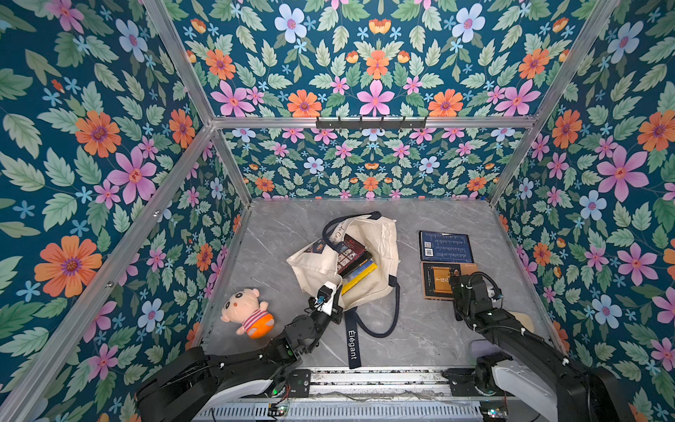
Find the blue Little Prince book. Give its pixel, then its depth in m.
(435, 246), 1.026 m
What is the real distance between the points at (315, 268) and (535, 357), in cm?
56.8
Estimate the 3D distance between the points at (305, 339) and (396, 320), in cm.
36.1
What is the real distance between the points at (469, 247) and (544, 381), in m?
0.551
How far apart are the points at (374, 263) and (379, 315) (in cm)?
18.5
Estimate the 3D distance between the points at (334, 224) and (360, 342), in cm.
39.5
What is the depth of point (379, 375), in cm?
77.3
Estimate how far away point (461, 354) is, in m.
0.805
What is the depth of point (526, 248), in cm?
104.9
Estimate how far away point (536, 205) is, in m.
0.987
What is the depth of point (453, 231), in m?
1.117
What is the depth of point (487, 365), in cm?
65.8
